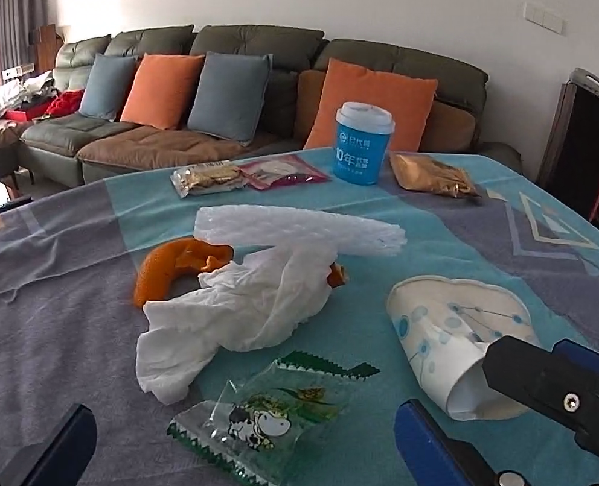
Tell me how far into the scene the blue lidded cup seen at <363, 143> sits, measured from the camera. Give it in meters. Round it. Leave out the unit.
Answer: 0.37
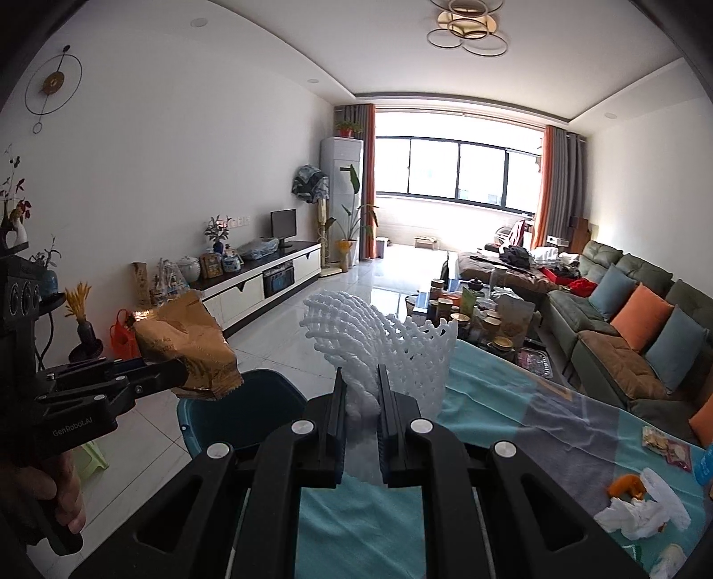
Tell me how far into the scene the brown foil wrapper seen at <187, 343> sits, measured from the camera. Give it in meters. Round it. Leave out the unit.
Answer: 0.17
